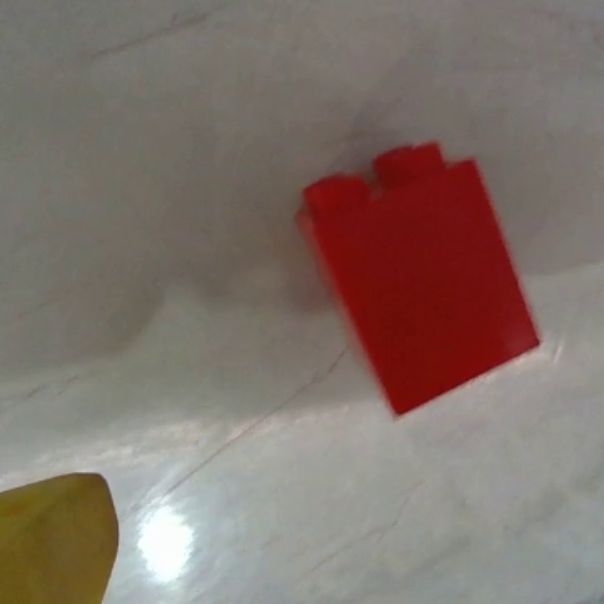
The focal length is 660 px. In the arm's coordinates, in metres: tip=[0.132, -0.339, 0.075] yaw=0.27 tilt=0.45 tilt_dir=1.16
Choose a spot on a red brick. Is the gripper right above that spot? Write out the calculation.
Red brick: pixel (421, 276)
Where the gripper would land: (319, 391)
Error right in the image ≈ 0.013 m
Error up in the image ≈ 0.029 m
Image right, in the arm's axes = (cos(yaw), sin(yaw)) = (cos(0.27), sin(0.27)) = (0.964, 0.267)
Image up, in the arm's axes = (-sin(yaw), cos(yaw)) = (-0.267, 0.964)
Move = error right · image right + error up · image up = 0.013 · (0.964, 0.267) + 0.029 · (-0.267, 0.964) = (0.005, 0.031) m
New position = tip + move = (0.132, -0.339) + (0.005, 0.031) = (0.137, -0.308) m
Distance to move = √(0.005² + 0.031²) = 0.031 m
Lined up (within 0.02 m)? 0.031 ≥ 0.02, so no
